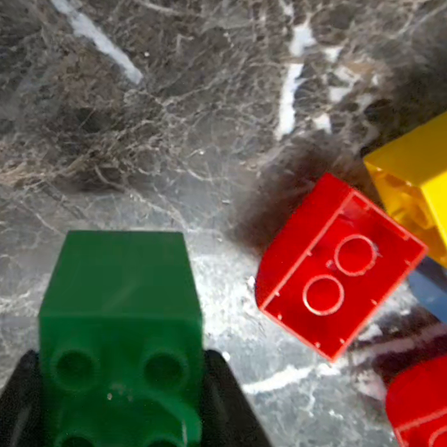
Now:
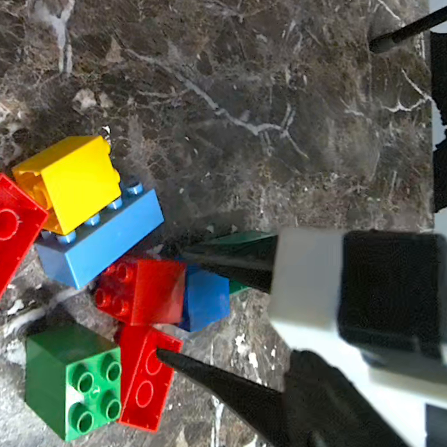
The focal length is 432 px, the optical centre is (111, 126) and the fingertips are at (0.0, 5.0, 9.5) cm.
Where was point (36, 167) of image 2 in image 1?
[409, 172]
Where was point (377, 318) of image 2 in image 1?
out of view
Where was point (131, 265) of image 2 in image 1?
out of view
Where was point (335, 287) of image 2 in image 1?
out of view
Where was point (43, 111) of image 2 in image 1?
[415, 69]
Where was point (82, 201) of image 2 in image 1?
out of view
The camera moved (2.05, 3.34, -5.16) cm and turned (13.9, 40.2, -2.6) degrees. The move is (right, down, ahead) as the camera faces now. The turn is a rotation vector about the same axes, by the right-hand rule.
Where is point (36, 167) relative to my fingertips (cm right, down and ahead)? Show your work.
In image 1: (409, 172)
Lens distortion: small
With the camera's turn undone = (409, 172) rotated by (-13.9, -40.2, 2.6) degrees = (69, 274)
Parallax in y = 274 - 167 = 107 px
Pixels from centre = 274 - 126 = 148 px
Depth = (focal length * move down - pixels from centre * move ahead) / parallax = (432 * 3.34 - 148 * (-5.16)) / 107 = (1442.88 - (-763.68)) / 107 = 2206.56 / 107 = 20.6 cm
Right of the camera = (x - centre x) * depth / focal length = (36 - 111) * 20.6 / 432 = -3.6 cm
Down from the camera = (y - centre y) * depth / focal length = (167 - 126) * 20.6 / 432 = 2.0 cm
Offset = (right, down, depth) - fingertips = (-3.6, 2.0, 20.6) - (0.0, 5.0, 9.5) = (-3.6, -3.0, 11.1) cm
If I closed now, would that point be between the fingertips? no
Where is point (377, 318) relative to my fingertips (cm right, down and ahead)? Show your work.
In image 1: out of view, so can't triangulate
Depth by eye: about 11.3 cm
Right of the camera: about 7.0 cm
Down from the camera: about 4.7 cm
Offset = (right, down, depth) - fingertips = (7.0, 4.7, 11.3) - (0.0, 5.0, 9.5) = (7.0, -0.3, 1.8) cm
If I closed now, would that point be between the fingertips? no
